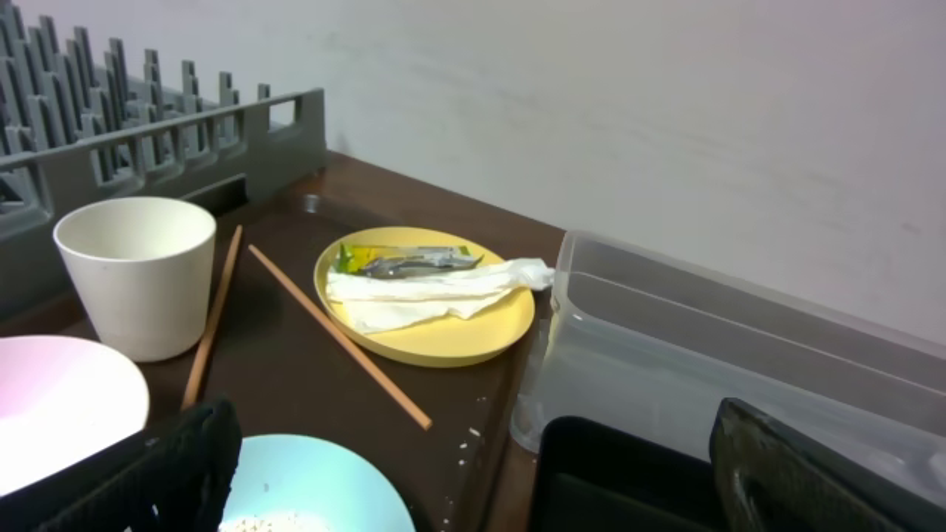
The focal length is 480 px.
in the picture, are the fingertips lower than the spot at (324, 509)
no
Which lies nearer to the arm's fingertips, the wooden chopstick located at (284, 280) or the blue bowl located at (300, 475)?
blue bowl
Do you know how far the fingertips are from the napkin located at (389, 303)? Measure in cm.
30.1
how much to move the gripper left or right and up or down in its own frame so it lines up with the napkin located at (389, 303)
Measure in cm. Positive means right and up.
(-6.6, -12.0)
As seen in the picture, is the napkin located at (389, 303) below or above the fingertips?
above
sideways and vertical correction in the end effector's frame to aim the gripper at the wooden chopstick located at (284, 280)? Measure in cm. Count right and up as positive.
(-15.1, -10.1)
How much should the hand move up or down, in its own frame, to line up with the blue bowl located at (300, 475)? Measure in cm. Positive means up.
-12.9
